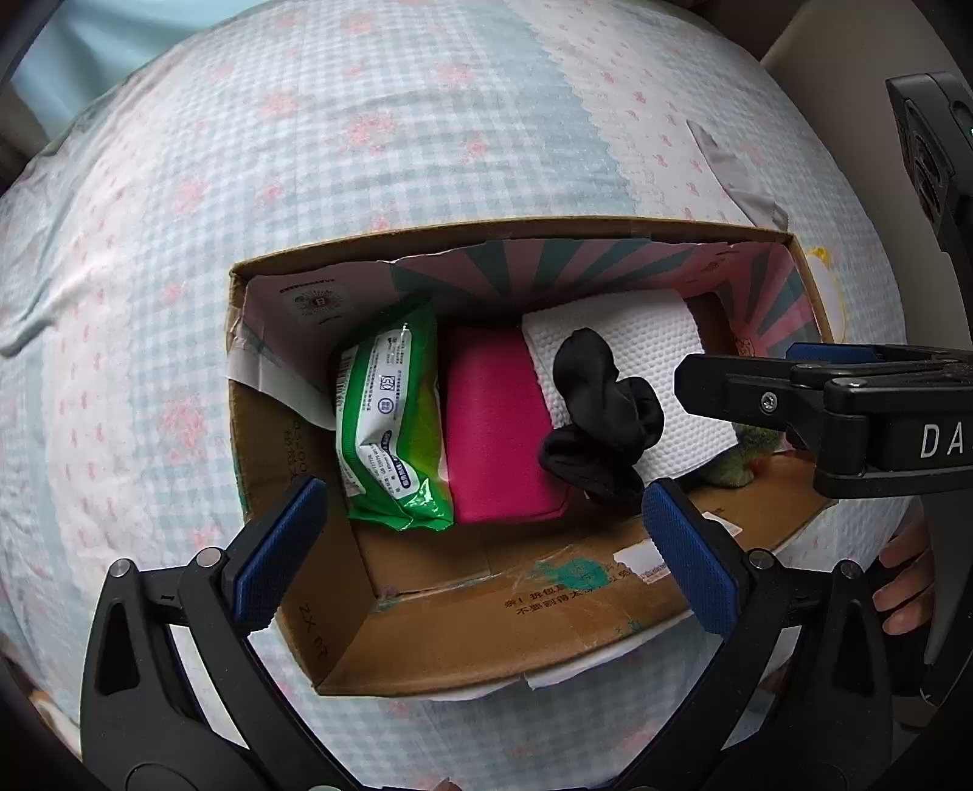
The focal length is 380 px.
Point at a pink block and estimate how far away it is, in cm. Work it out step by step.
Position in the image: (502, 426)
Endpoints: (492, 328), (511, 523)
Apparent size = √((511 - 492)² + (523 - 328)²) = 196 px
Actual size ≈ 9.7 cm
Depth = focal length × actual size / apparent size = 380 × 9.7 / 196 = 18.8 cm
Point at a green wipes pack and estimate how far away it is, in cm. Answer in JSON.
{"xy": [391, 420], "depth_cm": 15.8}
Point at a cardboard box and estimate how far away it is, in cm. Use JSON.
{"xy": [487, 633], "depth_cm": 13.0}
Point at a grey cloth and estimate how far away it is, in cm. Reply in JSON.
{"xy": [730, 177], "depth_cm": 29.4}
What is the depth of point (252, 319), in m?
0.126
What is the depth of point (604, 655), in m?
0.116
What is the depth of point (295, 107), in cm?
24.3
